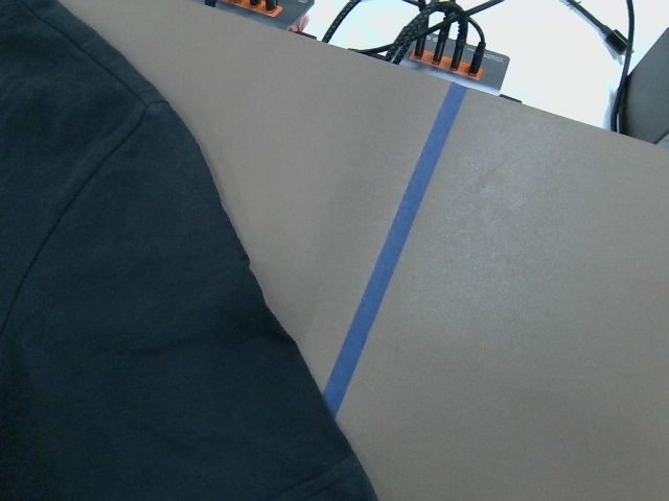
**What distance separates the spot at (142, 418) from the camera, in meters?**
0.228

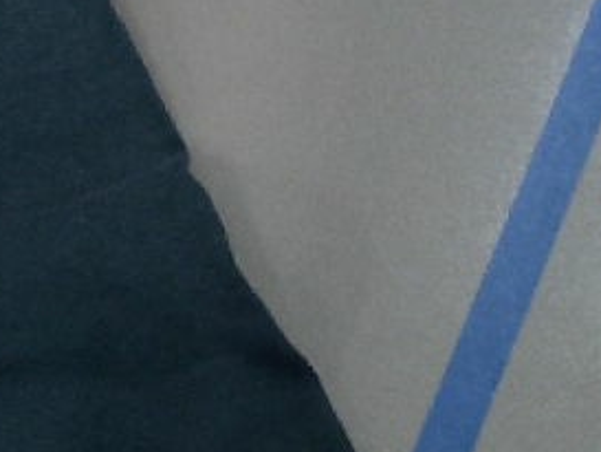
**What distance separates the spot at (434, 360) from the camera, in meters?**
0.186

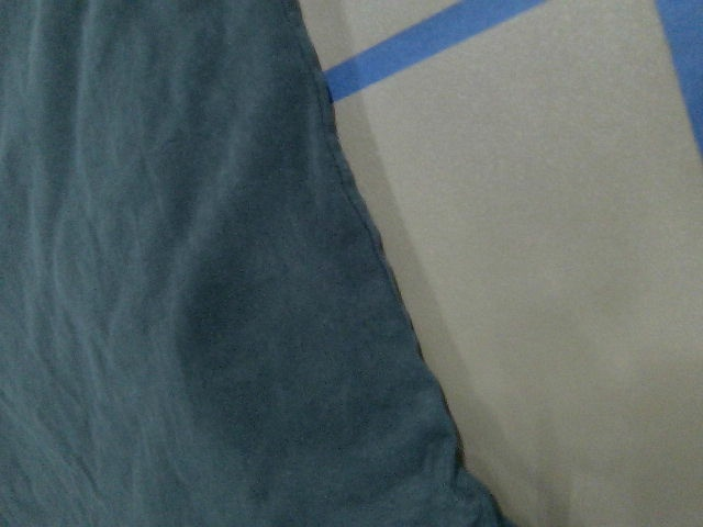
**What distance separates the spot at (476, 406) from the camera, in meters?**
0.154

